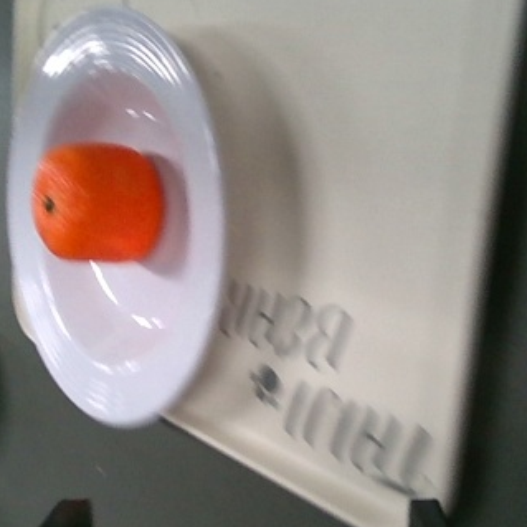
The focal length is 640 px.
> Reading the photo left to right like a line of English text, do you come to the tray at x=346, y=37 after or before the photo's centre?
After
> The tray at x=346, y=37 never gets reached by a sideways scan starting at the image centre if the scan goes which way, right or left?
Left
